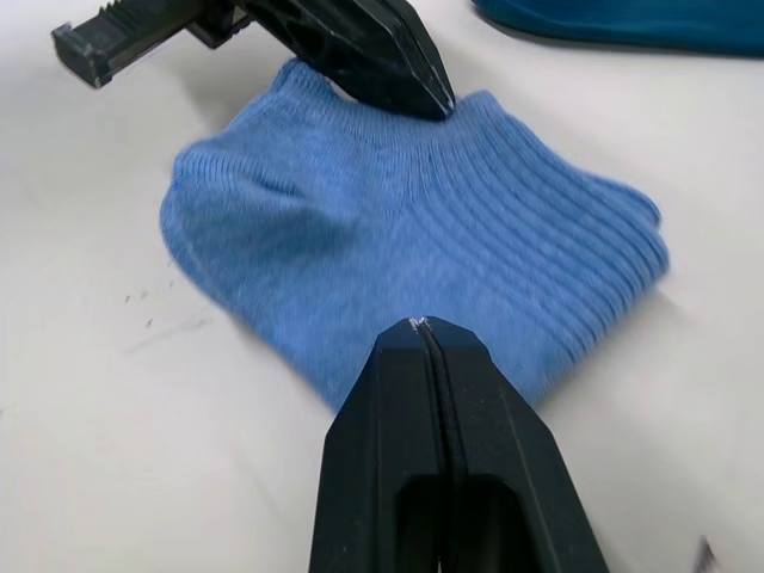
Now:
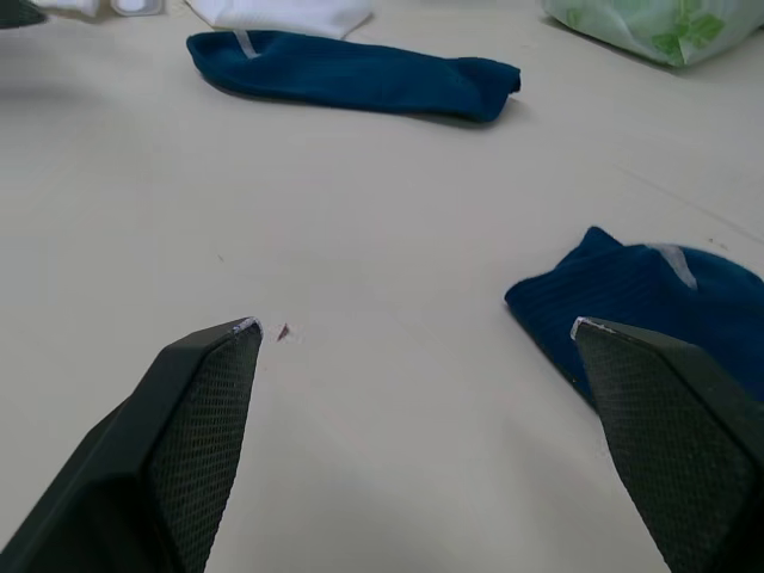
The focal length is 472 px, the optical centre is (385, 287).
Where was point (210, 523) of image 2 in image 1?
on the gripper
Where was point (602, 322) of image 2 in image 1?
on the gripper
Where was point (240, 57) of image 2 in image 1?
out of view
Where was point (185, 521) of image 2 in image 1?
on the gripper
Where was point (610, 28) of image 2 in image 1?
out of view
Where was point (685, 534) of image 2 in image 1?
on the gripper
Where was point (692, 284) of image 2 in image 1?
out of view
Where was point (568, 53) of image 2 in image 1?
out of view
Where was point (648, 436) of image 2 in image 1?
on the gripper
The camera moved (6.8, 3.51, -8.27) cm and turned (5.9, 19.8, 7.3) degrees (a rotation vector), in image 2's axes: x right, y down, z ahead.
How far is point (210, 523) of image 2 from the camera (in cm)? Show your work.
In image 1: it moves with the camera, so can't triangulate
Estimated depth ~ 7.3 cm
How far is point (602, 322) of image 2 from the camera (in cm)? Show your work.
In image 1: it moves with the camera, so can't triangulate
Estimated depth ~ 9.6 cm
